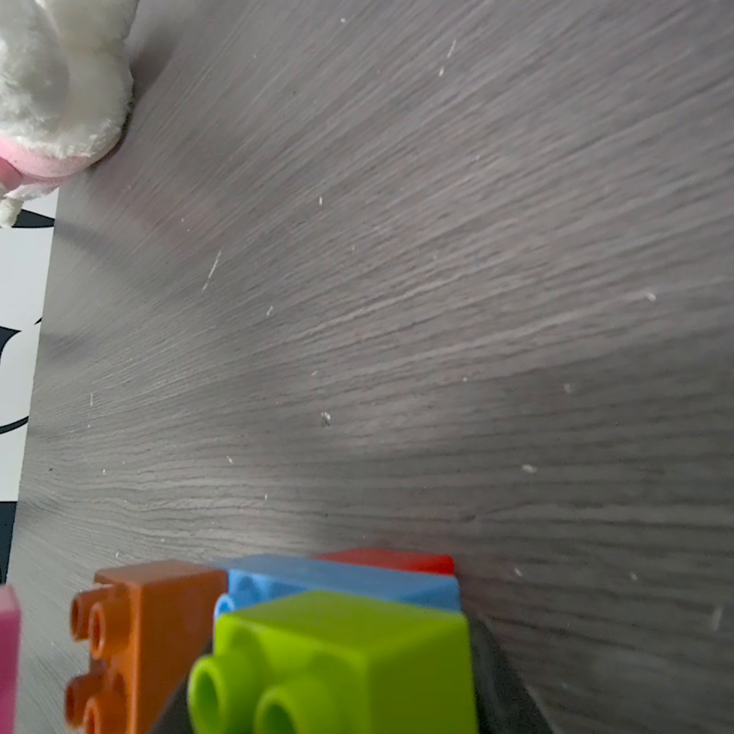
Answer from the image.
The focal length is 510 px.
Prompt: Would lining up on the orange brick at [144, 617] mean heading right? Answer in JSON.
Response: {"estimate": false}

